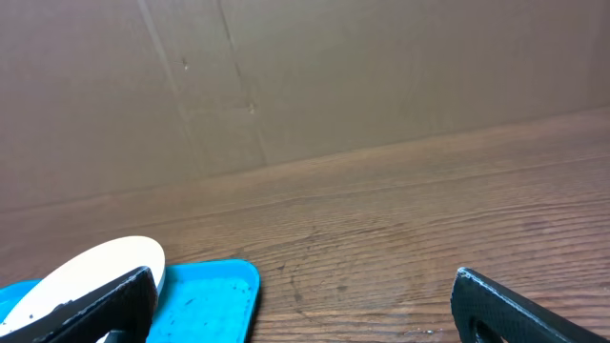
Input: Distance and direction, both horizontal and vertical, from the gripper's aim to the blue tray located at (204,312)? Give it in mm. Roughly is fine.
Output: 106mm left and 206mm down
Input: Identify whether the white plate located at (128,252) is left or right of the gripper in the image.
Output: left
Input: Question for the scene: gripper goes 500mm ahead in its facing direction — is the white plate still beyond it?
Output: no
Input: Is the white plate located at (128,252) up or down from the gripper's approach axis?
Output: down
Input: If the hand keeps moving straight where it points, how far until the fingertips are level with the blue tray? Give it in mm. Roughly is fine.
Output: 165mm
